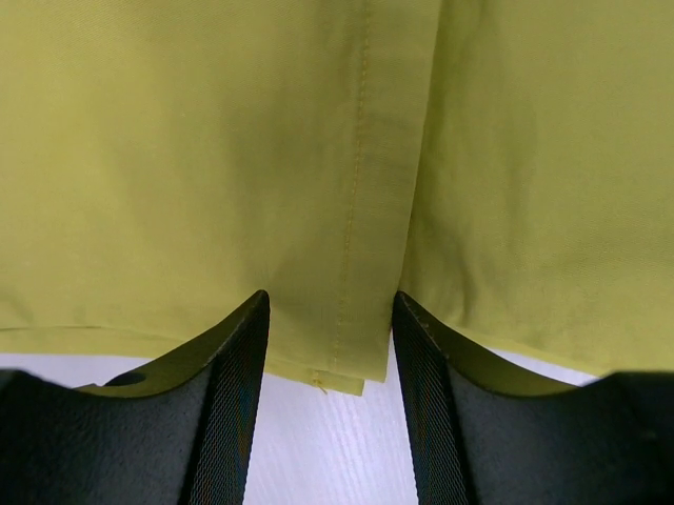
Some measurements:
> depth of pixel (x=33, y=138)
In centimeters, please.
14.4 centimeters
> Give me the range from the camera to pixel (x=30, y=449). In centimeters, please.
3.7 centimeters
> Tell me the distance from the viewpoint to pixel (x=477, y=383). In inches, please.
2.8 inches
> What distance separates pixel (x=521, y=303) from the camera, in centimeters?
13.3 centimeters
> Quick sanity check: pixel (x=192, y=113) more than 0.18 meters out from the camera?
No
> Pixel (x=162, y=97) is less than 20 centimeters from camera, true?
Yes
